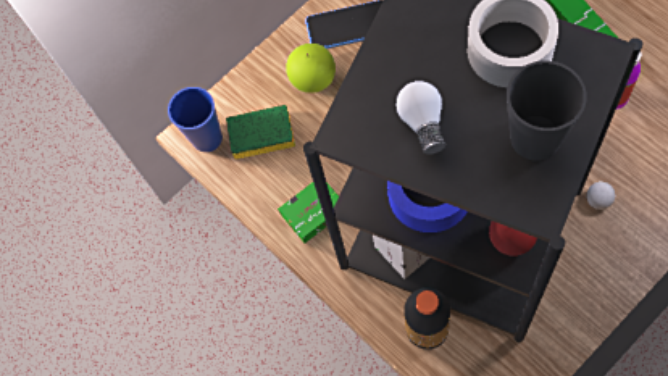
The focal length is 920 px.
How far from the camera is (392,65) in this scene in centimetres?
105.4

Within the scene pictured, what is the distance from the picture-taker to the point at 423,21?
1.072 meters

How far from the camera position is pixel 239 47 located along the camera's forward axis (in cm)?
228.3

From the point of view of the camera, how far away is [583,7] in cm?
153.1

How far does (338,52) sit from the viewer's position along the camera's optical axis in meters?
1.583

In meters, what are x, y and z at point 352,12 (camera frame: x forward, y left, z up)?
(1.600, -0.032, 0.305)

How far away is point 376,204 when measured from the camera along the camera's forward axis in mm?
1227

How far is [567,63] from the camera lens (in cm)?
103.3

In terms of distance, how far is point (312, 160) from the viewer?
1039mm

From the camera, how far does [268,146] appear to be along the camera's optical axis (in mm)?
1501
